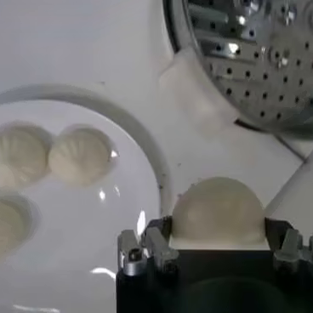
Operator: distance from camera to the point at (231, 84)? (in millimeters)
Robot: Around 337 mm
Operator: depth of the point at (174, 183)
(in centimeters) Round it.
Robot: Around 50 cm
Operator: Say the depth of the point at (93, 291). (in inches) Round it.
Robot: Around 20 in
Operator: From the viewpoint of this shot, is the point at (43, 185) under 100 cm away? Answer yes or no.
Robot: Yes
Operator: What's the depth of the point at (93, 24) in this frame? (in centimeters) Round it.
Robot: Around 43 cm
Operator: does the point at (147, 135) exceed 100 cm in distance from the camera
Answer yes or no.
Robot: No
